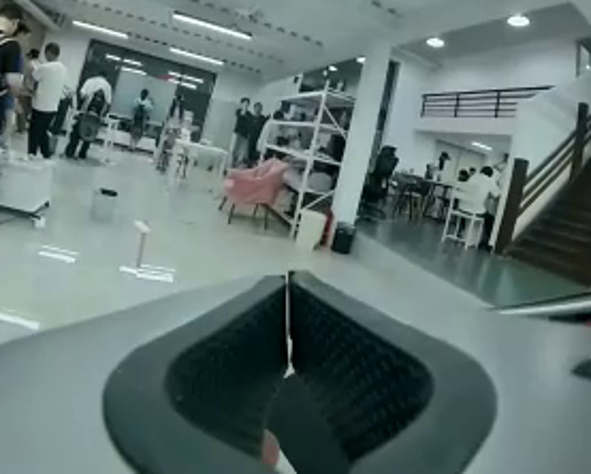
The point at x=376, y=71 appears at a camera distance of 3.603 meters.
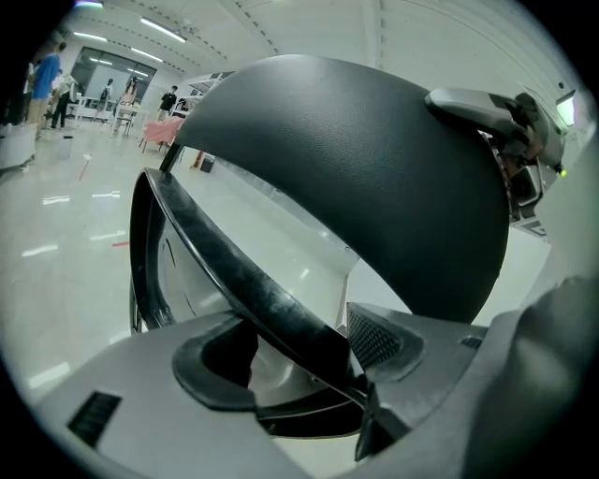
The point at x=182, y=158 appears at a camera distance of 2.036 meters.
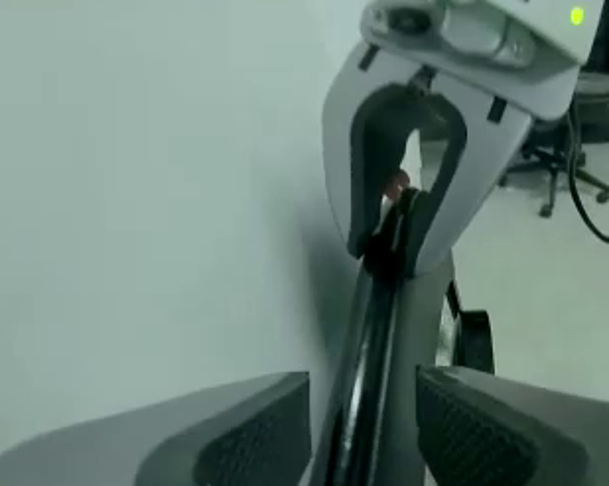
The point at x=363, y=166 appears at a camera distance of 0.144 meters.
